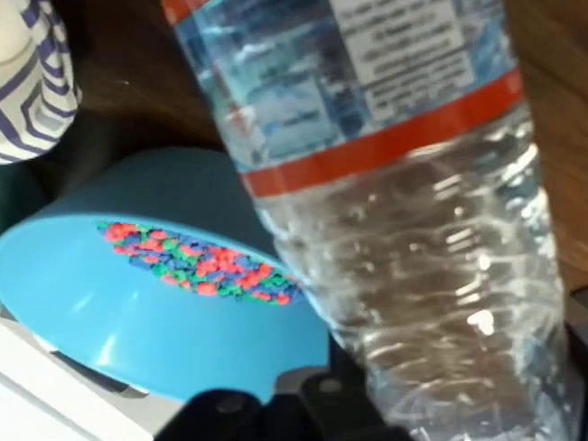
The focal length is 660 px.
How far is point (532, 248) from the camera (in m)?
0.128
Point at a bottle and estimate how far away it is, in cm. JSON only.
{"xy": [342, 32], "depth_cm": 10.4}
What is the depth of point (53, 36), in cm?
20.8
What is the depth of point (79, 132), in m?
0.302
